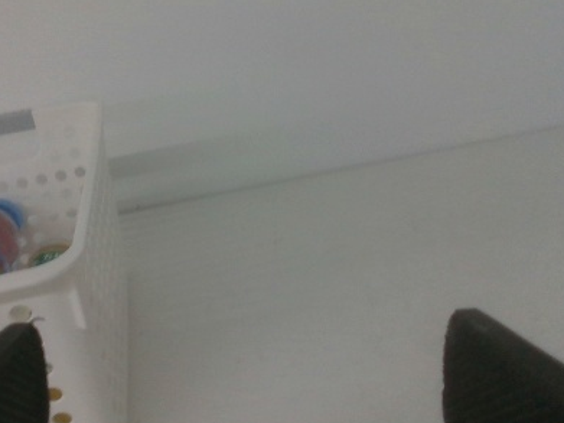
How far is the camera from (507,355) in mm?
101

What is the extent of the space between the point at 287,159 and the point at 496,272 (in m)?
0.247

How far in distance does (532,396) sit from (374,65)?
0.555 meters

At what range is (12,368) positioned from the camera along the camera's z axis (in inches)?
3.87

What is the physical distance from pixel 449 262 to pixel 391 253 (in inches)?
1.67

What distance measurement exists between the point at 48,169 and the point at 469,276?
0.313 m

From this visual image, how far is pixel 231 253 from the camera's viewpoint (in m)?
0.526

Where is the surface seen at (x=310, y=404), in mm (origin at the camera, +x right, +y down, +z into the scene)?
(16, 106, 366)

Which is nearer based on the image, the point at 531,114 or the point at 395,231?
the point at 395,231

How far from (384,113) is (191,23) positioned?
0.679 ft

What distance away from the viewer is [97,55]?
0.560 meters

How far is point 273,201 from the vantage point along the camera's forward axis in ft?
1.986

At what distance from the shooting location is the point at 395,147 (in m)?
0.664

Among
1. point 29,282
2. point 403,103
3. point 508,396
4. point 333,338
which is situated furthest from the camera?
point 403,103

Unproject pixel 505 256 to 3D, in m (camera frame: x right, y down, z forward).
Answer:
(0.155, 0.031, 0.475)

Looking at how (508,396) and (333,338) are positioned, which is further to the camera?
(333,338)

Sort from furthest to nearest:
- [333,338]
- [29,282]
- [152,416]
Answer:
[333,338] → [152,416] → [29,282]

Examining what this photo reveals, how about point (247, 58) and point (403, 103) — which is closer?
point (247, 58)

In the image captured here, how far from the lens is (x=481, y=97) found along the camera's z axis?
659 millimetres

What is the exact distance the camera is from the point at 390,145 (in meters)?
0.661

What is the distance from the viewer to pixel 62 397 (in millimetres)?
295

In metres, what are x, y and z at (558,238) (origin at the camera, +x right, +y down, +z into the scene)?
(0.196, 0.019, 0.487)

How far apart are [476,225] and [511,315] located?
4.49 inches
